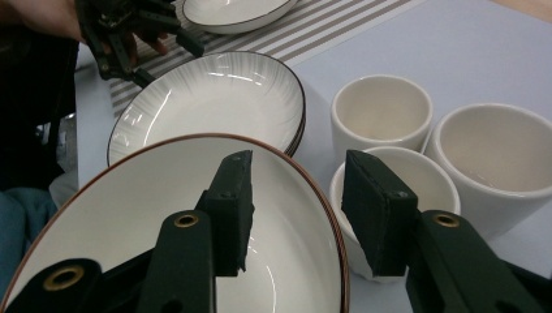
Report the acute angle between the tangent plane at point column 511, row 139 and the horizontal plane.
84°
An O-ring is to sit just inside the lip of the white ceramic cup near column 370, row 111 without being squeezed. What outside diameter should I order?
5.7 cm
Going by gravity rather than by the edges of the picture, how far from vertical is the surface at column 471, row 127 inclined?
7°
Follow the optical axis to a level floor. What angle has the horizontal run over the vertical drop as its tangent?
37°
